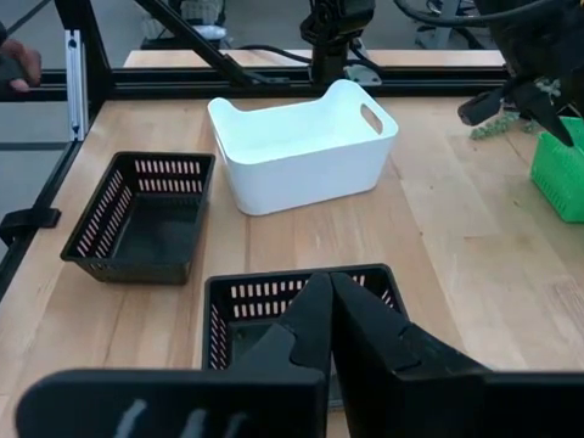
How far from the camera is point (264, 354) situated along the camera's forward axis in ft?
0.20

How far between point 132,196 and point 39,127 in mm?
2017

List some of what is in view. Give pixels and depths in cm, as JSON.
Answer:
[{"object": "loose black basket", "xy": [254, 309], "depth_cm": 34.4}]

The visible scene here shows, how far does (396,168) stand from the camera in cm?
51.1

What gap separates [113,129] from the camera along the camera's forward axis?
0.56 m

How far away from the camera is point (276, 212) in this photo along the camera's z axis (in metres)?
0.45

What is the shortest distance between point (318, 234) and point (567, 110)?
1.439ft

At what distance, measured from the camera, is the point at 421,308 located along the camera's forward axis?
36.6cm

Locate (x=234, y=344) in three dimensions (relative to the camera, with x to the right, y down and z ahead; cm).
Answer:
(-4.9, 10.7, 33.4)

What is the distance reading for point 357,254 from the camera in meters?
0.41

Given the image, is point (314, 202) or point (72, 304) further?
point (314, 202)

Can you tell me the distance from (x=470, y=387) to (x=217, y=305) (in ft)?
0.98

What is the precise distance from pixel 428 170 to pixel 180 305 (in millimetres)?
345

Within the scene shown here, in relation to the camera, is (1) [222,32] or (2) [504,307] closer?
(2) [504,307]

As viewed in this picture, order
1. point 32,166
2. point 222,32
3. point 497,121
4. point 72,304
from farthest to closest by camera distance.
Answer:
1. point 222,32
2. point 32,166
3. point 497,121
4. point 72,304

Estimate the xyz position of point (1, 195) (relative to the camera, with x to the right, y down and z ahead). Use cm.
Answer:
(-123.2, -10.0, 166.2)

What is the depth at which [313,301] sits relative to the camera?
86 millimetres

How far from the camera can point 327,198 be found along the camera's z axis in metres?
0.46
